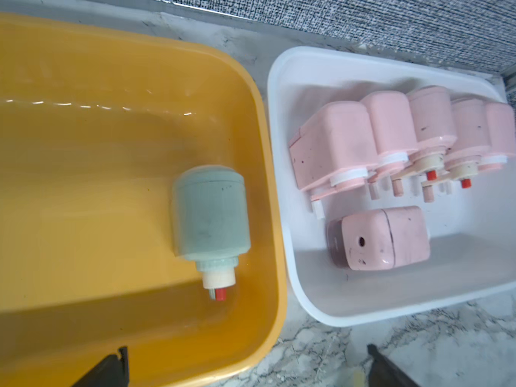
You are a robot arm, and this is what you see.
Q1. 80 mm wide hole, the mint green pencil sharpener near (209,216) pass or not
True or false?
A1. True

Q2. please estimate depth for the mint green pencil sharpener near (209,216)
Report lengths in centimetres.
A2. 17.6 cm

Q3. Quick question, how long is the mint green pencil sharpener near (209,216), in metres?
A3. 0.095 m

